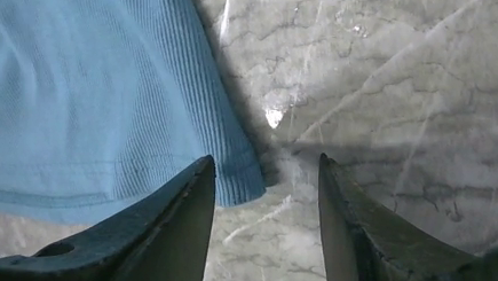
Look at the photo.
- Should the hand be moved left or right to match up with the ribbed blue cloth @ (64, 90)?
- I'm going with left.
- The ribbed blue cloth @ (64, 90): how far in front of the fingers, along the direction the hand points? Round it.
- About 7 cm along the axis.
